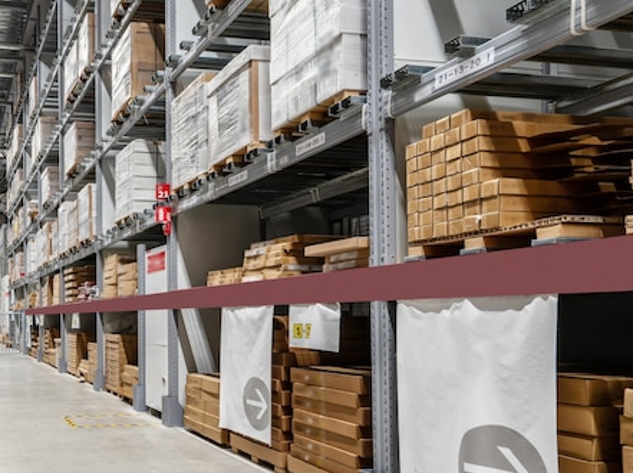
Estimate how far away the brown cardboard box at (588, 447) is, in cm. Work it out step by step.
Endpoints: (557, 445), (619, 450)
Real span ≈ 23.3 cm
Span in the image = √((619 - 557)² + (450 - 445)²) = 62 px
Focal length ≈ 880 px
Depth = focal length · real span / span in the image = 880 · 23.3 / 62 = 330.7 cm
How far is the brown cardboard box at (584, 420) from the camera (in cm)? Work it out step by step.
Endpoints: (557, 419), (619, 423)
Real span ≈ 23.3 cm
Span in the image = √((619 - 557)² + (423 - 419)²) = 62 px
Depth = focal length · real span / span in the image = 880 · 23.3 / 62 = 330.7 cm
